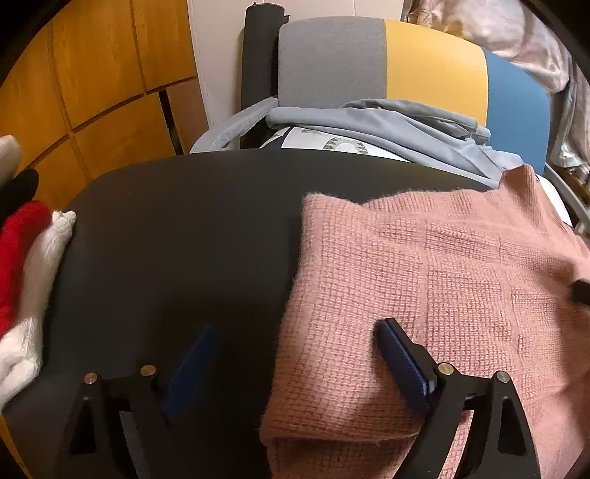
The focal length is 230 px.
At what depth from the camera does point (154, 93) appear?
1.949 feet

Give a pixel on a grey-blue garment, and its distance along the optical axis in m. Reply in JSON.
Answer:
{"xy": [387, 125], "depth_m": 0.470}

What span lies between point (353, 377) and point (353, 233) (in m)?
0.080

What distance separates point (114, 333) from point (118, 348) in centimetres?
1.5

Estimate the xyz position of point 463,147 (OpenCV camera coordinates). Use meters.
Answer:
(0.486, -0.314, 0.457)

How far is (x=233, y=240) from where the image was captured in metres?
0.175

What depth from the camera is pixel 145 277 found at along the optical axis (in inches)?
6.10

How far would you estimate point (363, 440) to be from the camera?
0.219ft

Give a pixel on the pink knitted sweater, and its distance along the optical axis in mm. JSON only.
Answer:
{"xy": [435, 280], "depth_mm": 113}

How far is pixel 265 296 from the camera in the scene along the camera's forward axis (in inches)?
5.46

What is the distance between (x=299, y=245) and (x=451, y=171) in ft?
1.568

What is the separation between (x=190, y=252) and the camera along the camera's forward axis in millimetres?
169

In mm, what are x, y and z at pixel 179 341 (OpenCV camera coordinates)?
(-70, 52, 119)

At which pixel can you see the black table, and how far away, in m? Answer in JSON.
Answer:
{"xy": [177, 236], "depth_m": 0.185}

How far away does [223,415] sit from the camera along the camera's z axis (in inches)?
3.57

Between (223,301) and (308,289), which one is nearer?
(308,289)

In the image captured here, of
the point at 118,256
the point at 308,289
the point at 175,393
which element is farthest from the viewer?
the point at 118,256

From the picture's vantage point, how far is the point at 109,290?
148 mm

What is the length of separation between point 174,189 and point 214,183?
5.7 cm
